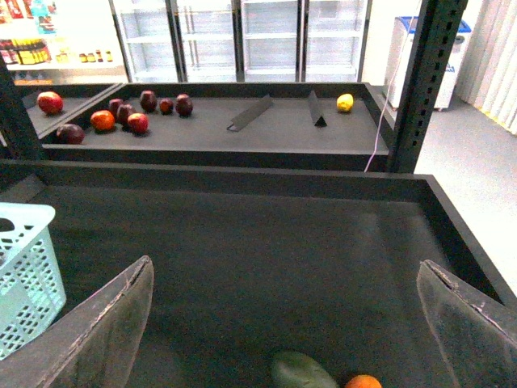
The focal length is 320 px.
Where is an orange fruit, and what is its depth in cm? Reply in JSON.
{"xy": [102, 120], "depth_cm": 125.5}
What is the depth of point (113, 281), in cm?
8.3
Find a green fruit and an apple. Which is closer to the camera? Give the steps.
Green fruit: at (293, 369), depth: about 43.6 cm
Apple: at (49, 100), depth: about 143.3 cm
Comparison: 43.6 < 143.3
Answer: green fruit
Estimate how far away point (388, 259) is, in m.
0.673
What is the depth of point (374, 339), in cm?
51.9
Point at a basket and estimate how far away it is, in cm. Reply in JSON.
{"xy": [33, 298], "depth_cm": 48.9}
